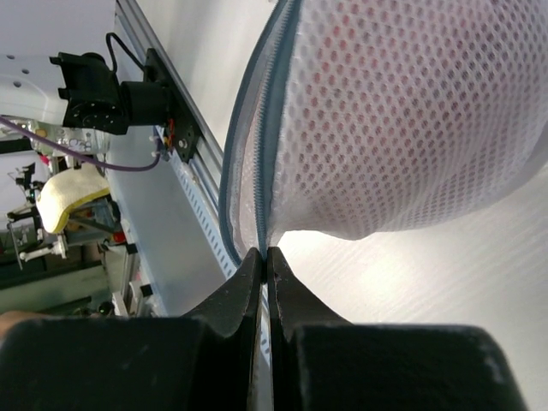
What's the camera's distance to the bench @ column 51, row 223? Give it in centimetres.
184.5 cm
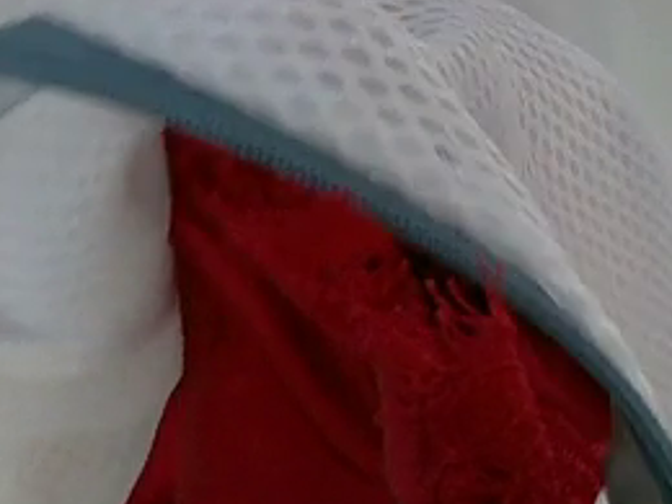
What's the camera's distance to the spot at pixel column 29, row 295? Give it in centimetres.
18.6 cm
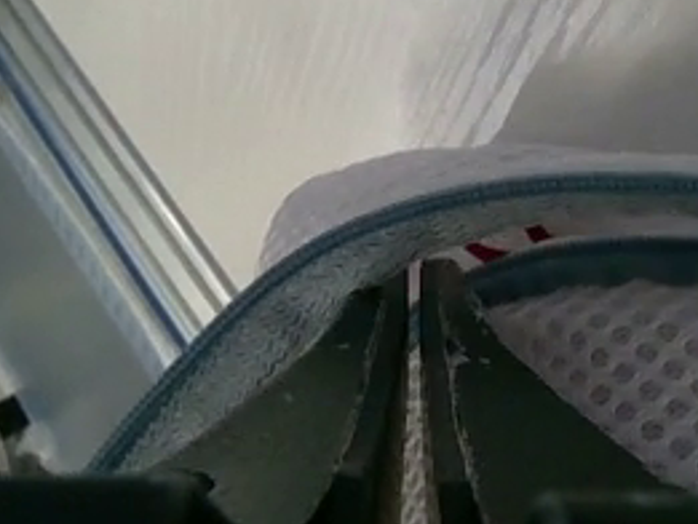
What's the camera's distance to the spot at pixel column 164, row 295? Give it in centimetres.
40.7 cm
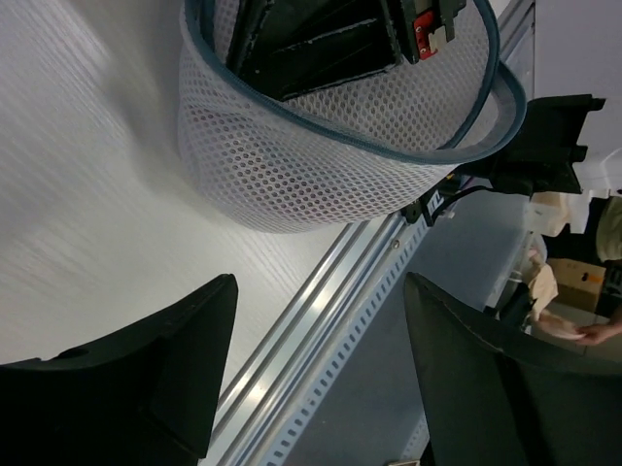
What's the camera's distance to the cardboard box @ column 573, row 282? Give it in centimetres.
342.3 cm
